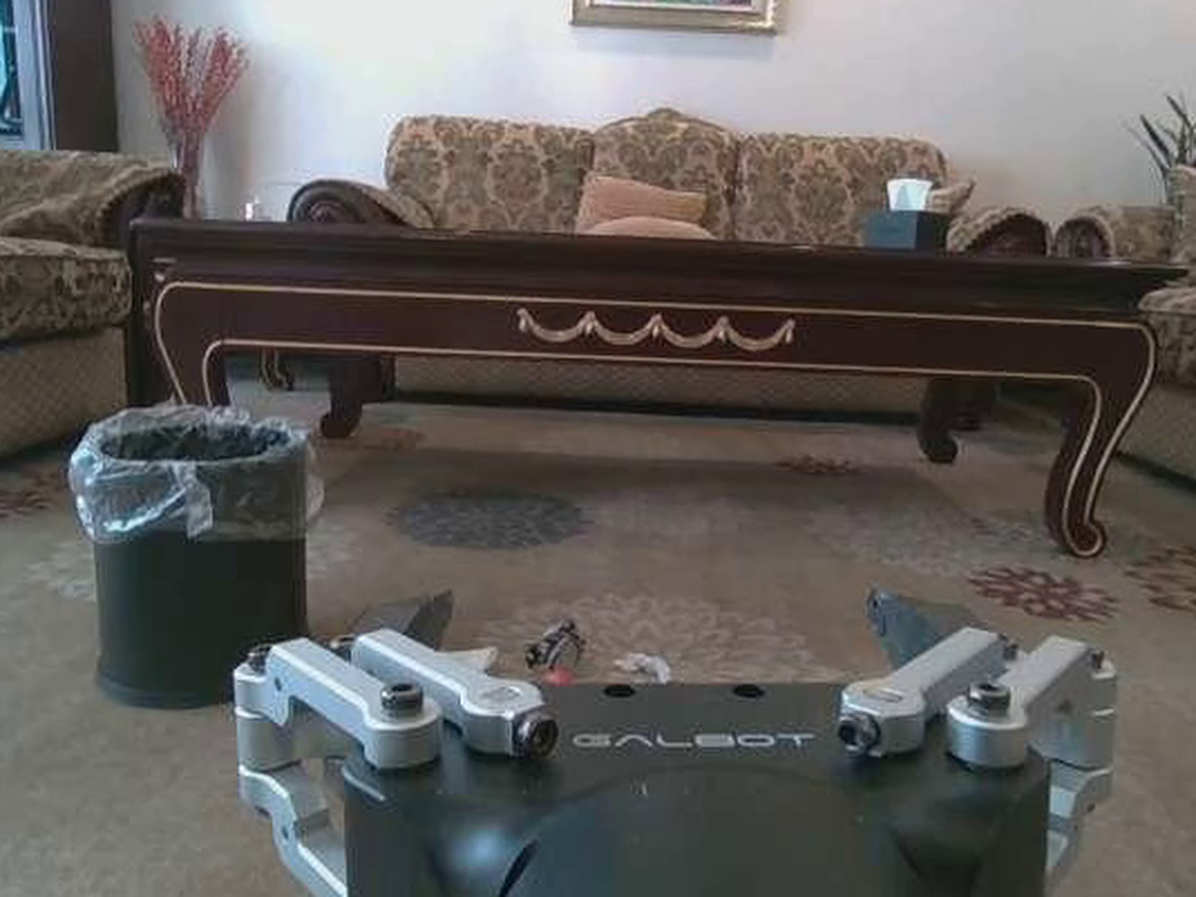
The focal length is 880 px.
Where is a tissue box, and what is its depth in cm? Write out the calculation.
Pixel: (931, 227)
Edge pixels: (864, 230), (946, 230)
Span in pixels = 946 - 864 = 82 px
Real span ≈ 16.4 cm
Distance = focal length · real span / span in pixels = 880 · 16.4 / 82 = 176.0 cm
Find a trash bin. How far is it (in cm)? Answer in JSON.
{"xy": [195, 499], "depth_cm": 85.2}
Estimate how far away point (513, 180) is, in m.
3.154
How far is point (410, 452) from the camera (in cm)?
206.9
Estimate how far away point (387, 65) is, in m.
3.402
